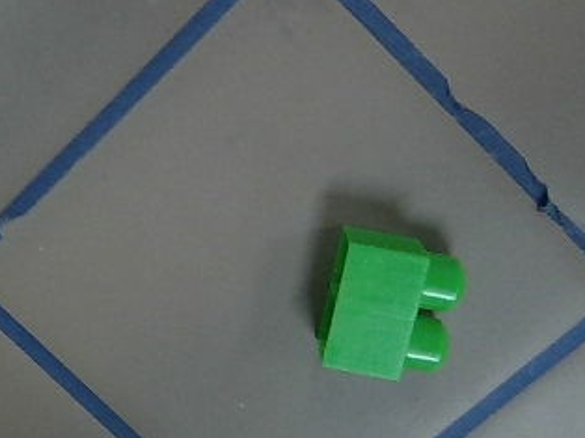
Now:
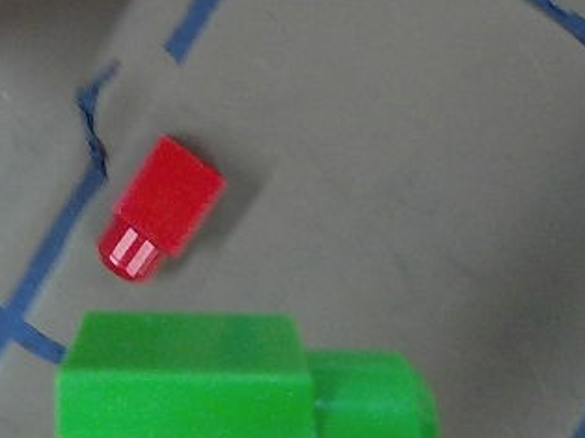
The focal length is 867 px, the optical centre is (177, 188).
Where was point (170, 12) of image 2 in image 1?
out of view
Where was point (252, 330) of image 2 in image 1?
moved
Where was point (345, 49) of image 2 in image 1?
out of view
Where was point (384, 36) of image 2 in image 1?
out of view
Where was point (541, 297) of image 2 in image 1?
out of view
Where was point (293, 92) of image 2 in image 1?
out of view
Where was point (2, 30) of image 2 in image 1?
out of view
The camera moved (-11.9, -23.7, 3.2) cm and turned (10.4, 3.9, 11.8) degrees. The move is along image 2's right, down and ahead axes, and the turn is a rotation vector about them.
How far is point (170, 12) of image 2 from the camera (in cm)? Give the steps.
In image 1: out of view, so can't triangulate
Estimated depth ≈ 36.7 cm
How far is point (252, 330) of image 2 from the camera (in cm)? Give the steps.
In image 1: it moved, so can't triangulate
Estimated depth ≈ 13.8 cm
